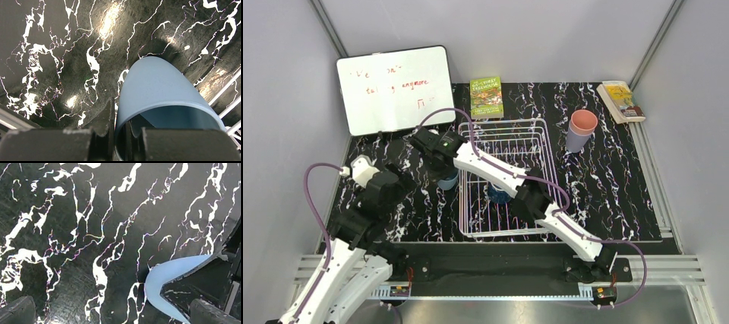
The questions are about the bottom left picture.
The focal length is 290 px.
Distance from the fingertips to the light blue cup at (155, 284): 0.16 metres.
